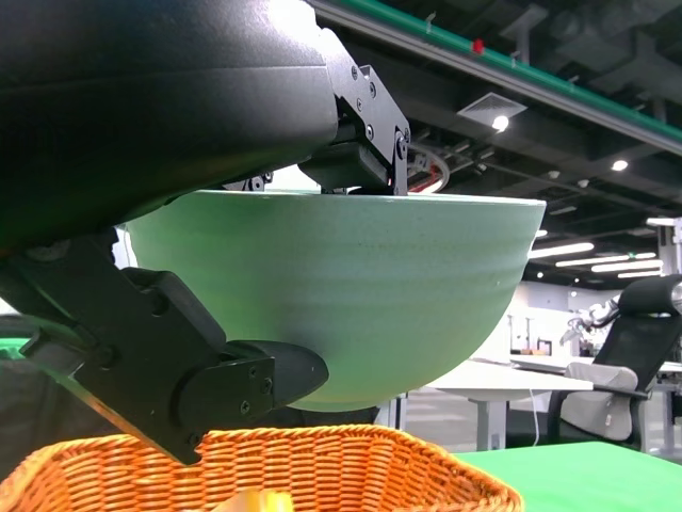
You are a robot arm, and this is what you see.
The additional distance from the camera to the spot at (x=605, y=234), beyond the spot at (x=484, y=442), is 12 feet.
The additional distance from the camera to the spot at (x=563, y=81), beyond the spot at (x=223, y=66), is 9 feet.
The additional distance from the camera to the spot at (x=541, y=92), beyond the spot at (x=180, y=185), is 9 feet.
